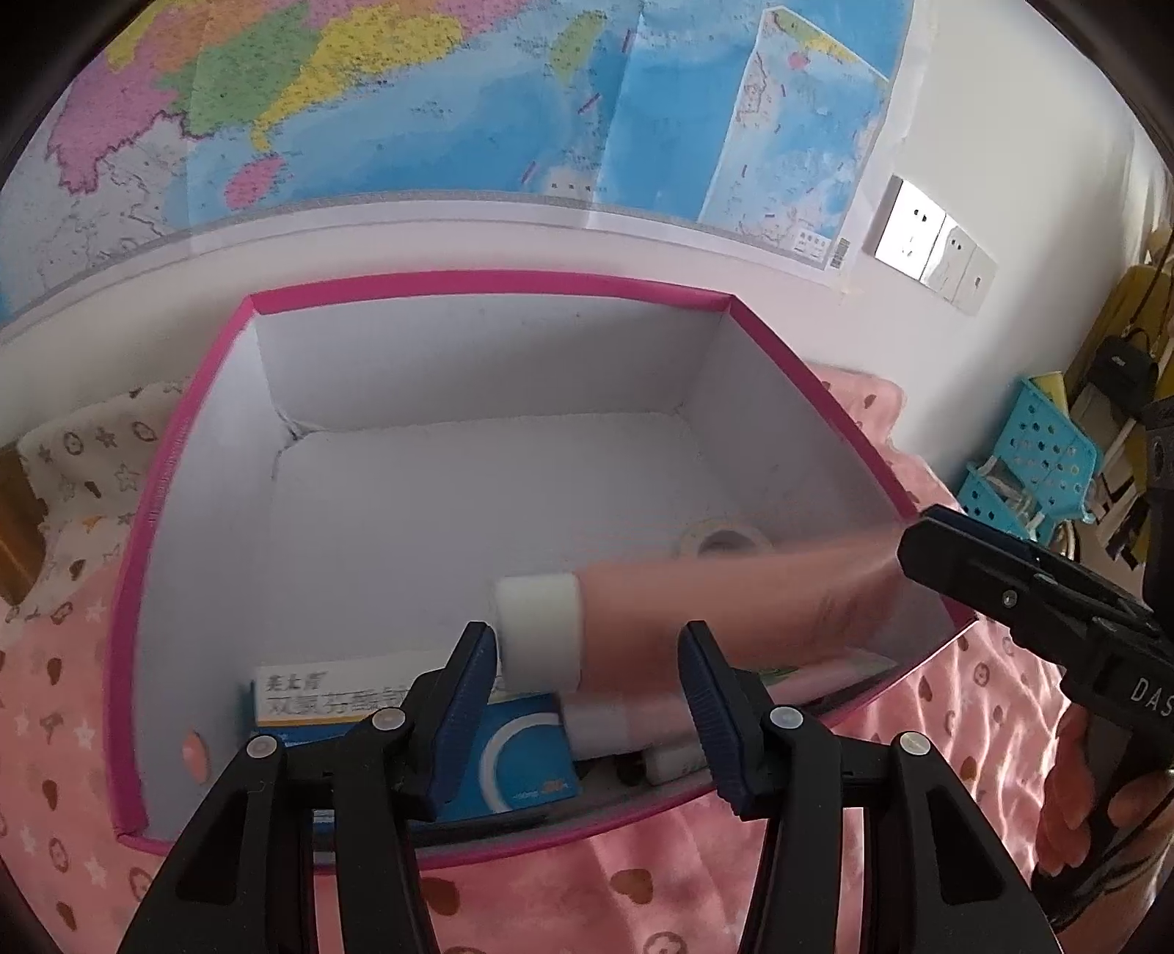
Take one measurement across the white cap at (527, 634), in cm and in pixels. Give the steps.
True size ≈ 2.2 cm
Opposite edges: (497, 636), (582, 631)
Size in pixels = √((582 − 497)² + (636 − 631)²) = 85 px
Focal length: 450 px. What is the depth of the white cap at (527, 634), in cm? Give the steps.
Depth = focal length × true size / size in pixels = 450 × 2.2 / 85 = 11.6 cm
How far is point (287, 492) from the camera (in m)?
0.216
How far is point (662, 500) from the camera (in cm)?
27.6
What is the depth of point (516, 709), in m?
0.141
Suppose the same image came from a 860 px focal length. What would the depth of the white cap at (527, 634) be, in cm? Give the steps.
Depth = focal length × true size / size in pixels = 860 × 2.2 / 85 = 22.3 cm
